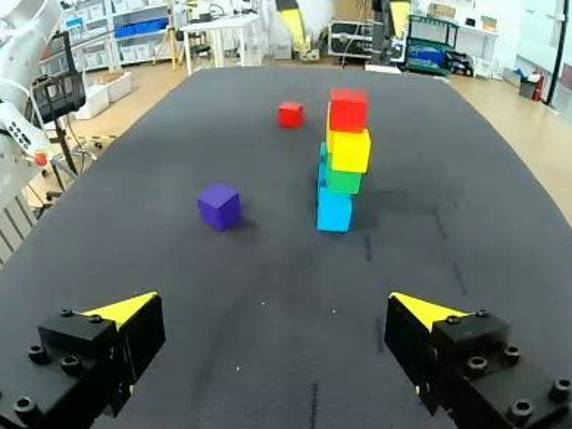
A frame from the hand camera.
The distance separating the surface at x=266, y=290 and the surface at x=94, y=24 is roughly 5.51 m.
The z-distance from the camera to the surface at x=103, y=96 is 2.63 m.
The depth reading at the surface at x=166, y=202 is 0.33 m.
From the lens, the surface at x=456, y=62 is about 3.61 m away.
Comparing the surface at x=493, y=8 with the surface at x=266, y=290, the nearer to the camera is the surface at x=266, y=290.
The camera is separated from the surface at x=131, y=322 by 0.08 m.
